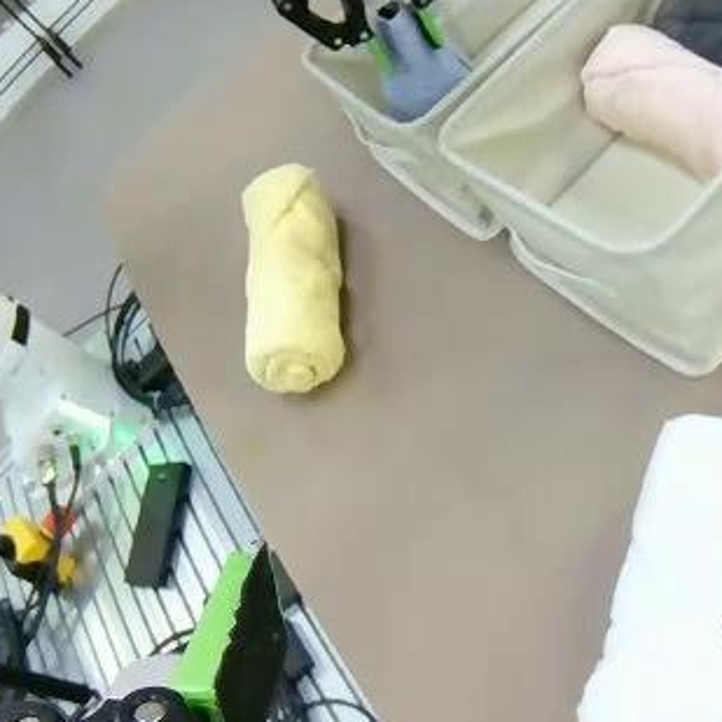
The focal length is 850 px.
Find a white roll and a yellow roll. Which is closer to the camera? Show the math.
White roll: at (667, 688), depth ≈ 41.7 cm
Yellow roll: at (293, 337), depth ≈ 66.4 cm
Depths: 41.7 < 66.4
Answer: white roll
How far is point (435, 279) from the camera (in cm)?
72.6
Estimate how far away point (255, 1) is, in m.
3.230
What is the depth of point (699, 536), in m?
0.451
